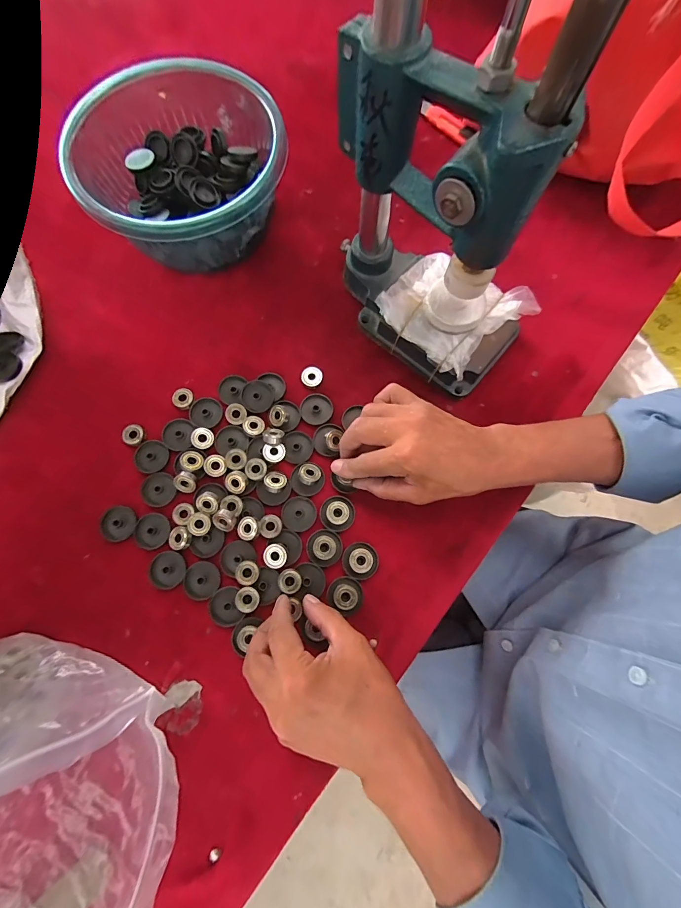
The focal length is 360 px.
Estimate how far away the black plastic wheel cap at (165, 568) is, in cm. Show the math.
Endpoints: (167, 550), (167, 590)
Real size ≈ 3.7 cm
Size in pixels = 590 - 550 = 40 px
Distance = focal length * real size / size in pixels = 360 * 3.7 / 40 = 33.3 cm
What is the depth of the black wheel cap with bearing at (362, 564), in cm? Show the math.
Endpoints: (360, 542), (360, 581)
Real size ≈ 3.5 cm
Size in pixels = 581 - 542 = 39 px
Distance = focal length * real size / size in pixels = 360 * 3.5 / 39 = 32.3 cm
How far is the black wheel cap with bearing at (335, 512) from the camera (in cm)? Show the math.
Endpoints: (337, 495), (337, 533)
Real size ≈ 3.5 cm
Size in pixels = 533 - 495 = 38 px
Distance = focal length * real size / size in pixels = 360 * 3.5 / 38 = 33.2 cm
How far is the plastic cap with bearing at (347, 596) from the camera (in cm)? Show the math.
Endpoints: (344, 577), (344, 615)
Real size ≈ 3.4 cm
Size in pixels = 615 - 577 = 38 px
Distance = focal length * real size / size in pixels = 360 * 3.4 / 38 = 32.2 cm
